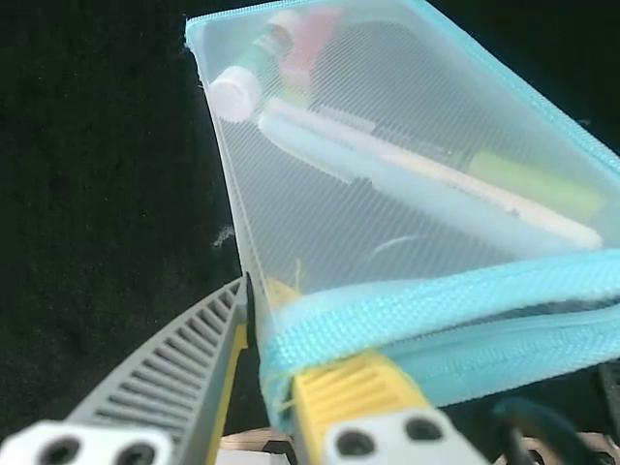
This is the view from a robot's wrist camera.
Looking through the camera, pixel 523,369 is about 4.5 inches away.
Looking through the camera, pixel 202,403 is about 3.3 inches away.
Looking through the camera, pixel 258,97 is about 8.9 inches away.
